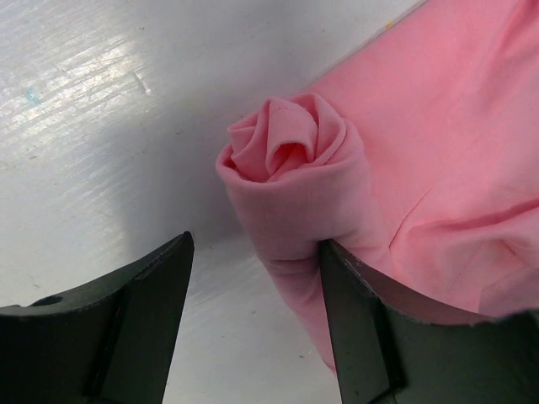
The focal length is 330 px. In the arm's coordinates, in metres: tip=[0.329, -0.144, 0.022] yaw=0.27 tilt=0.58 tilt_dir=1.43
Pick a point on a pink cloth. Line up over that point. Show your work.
Pink cloth: at (405, 159)
Going straight down, the gripper lands at: (255, 243)
Gap right in the picture ≈ 0.078 m
Gap up in the picture ≈ 0.033 m
Picture right, in the arm's axes = (cos(yaw), sin(yaw)) = (cos(0.27), sin(0.27)) = (0.964, 0.267)
Picture up, in the arm's axes = (-sin(yaw), cos(yaw)) = (-0.267, 0.964)
Move = gap right × picture right + gap up × picture up = 0.078 × (0.964, 0.267) + 0.033 × (-0.267, 0.964) = (0.066, 0.053) m
New position = tip + move = (0.329, -0.144) + (0.066, 0.053) = (0.395, -0.091) m
Length of the move = √(0.066² + 0.053²) = 0.085 m
Lined up to begin with (within 0.02 m)? 0.085 ≥ 0.02, so no
